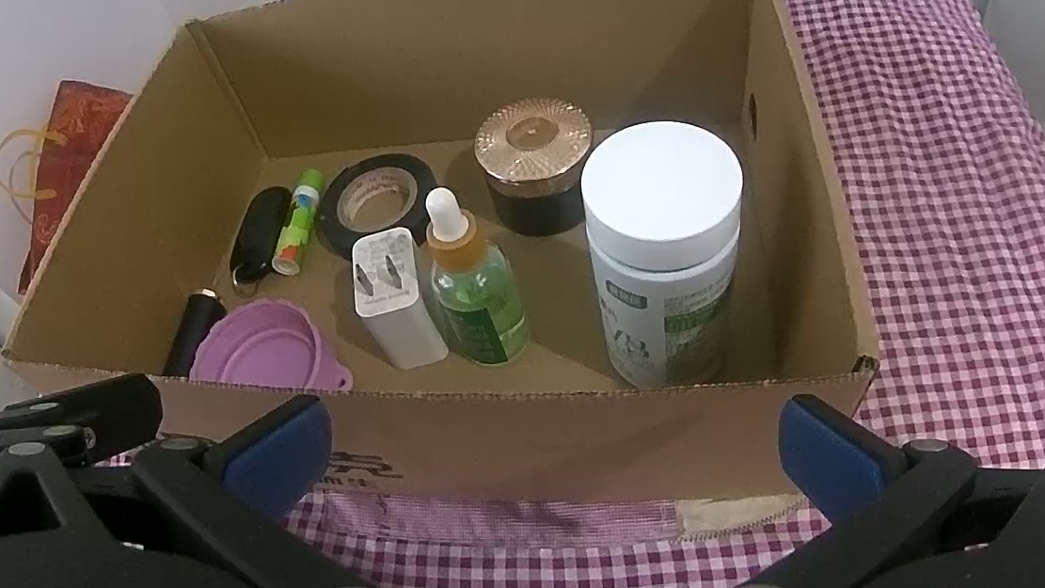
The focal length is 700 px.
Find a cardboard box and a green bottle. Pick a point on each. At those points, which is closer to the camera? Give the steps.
Cardboard box: at (335, 74), depth: about 36.7 cm
Green bottle: at (476, 291), depth: about 25.7 cm
Depths: 25.7 < 36.7
Answer: green bottle
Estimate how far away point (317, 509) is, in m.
0.26
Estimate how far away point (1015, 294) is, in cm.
29.3
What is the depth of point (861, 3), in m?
0.43
